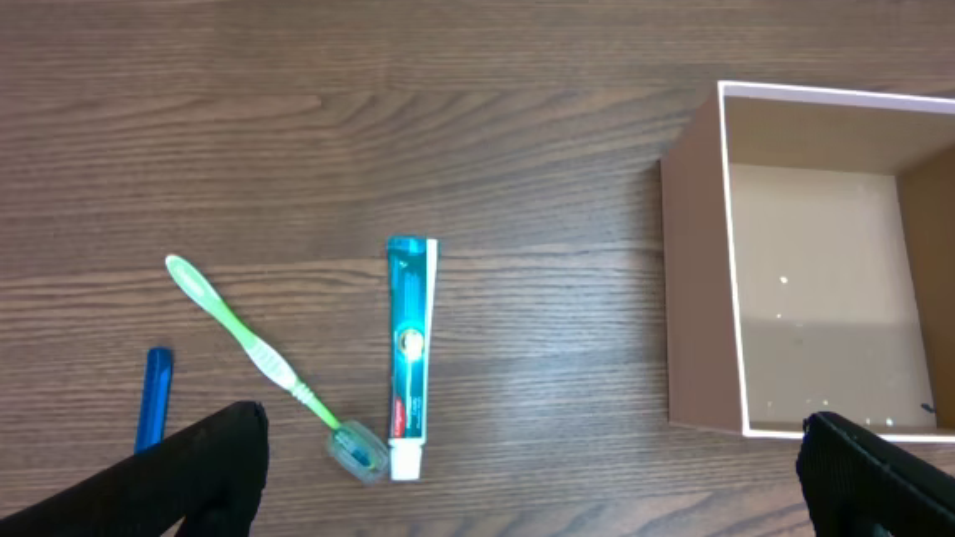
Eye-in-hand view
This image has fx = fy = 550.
You're trying to reach the box at (867, 301). Move left or right? Tell me briefly.
=> Hmm, right.
Approach-axis distance from fingertips to the box at (867, 301), please. (Unit: cm) Tell me briefly.
=> The box at (867, 301) is 25.1 centimetres ahead.
